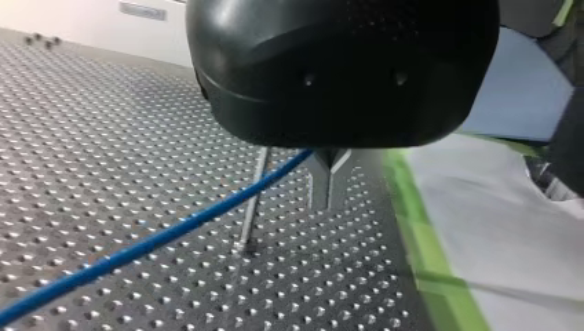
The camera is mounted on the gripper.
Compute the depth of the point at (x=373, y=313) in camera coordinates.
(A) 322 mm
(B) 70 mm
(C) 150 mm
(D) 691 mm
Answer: (A)
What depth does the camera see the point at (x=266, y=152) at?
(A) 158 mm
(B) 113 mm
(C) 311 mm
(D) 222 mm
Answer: (C)
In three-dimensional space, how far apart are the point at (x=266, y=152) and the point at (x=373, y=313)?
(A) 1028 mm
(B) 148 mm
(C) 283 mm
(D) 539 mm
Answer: (B)
